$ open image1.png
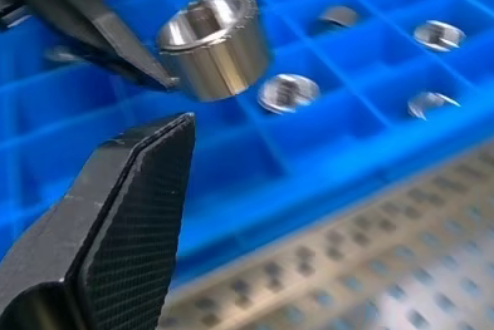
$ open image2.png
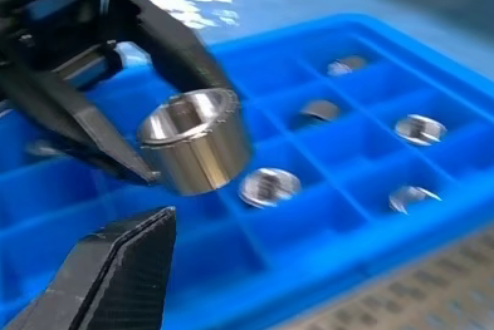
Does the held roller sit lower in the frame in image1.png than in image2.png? No
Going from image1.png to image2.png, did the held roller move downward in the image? Yes
